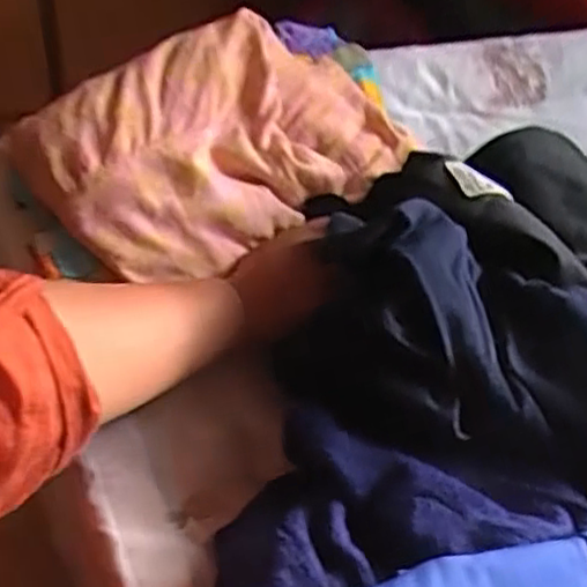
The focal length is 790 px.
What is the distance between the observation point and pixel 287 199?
2.135 ft

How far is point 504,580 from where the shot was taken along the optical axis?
417mm

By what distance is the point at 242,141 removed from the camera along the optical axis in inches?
24.79

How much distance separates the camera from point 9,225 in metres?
0.616

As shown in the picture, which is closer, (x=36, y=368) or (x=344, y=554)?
(x=36, y=368)

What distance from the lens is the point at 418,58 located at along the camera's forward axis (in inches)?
31.29

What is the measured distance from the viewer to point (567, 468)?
18.90 inches

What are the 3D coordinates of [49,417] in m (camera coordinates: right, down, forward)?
(-0.133, 0.067, 0.417)

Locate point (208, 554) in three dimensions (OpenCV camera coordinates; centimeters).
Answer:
(-5.4, 16.7, 49.0)

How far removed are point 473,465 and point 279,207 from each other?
26.2 cm

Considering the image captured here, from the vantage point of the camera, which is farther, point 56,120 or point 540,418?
point 56,120

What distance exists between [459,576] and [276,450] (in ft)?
0.517

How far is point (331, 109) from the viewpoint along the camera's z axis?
69.2 centimetres

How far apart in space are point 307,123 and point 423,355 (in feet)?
0.870

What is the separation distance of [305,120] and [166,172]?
13.7 cm

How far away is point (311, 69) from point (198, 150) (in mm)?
142

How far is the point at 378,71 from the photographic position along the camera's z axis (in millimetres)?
767

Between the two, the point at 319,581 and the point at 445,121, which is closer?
the point at 319,581

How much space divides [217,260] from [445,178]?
6.98 inches

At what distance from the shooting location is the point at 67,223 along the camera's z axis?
574 millimetres

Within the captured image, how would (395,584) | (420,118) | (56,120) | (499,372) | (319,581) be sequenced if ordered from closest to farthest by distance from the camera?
(395,584)
(319,581)
(499,372)
(56,120)
(420,118)

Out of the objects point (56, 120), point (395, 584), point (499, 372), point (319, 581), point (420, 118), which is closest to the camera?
point (395, 584)

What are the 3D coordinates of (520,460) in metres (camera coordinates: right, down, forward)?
(0.138, 0.102, 0.481)
